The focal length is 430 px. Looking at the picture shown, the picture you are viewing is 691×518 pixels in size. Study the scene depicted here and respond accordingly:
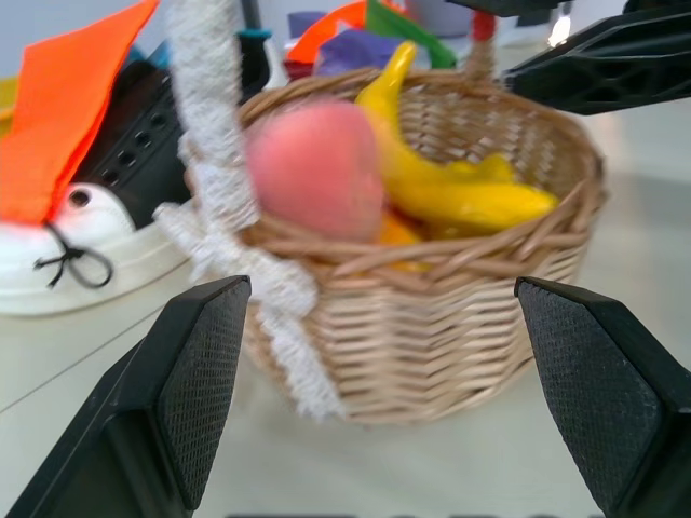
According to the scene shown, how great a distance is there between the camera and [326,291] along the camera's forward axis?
0.499 feet

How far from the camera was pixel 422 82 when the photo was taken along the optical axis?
0.922ft

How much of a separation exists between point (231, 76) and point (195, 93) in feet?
0.039

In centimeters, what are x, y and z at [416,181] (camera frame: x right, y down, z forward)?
(3.4, -3.9, 20.8)

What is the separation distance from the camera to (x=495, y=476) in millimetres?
176

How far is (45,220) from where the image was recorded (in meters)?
0.261

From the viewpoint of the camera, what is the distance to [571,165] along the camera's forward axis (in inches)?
8.30

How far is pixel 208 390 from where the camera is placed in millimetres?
75

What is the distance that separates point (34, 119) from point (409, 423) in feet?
1.258

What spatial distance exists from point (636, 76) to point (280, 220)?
124mm

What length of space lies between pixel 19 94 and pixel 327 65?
332 mm

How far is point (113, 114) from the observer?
0.304 m

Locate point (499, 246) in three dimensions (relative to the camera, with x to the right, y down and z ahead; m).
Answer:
(0.052, -0.005, 0.145)

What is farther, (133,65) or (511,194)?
(133,65)

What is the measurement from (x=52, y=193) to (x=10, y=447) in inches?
5.79

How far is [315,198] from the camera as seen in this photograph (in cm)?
16.7

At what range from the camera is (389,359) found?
173mm

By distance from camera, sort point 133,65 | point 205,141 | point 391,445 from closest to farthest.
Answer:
point 205,141
point 391,445
point 133,65

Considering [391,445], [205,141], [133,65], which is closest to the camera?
[205,141]

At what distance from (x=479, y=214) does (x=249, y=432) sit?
145mm

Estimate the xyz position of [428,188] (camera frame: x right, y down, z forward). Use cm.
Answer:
(3.8, -3.4, 20.1)
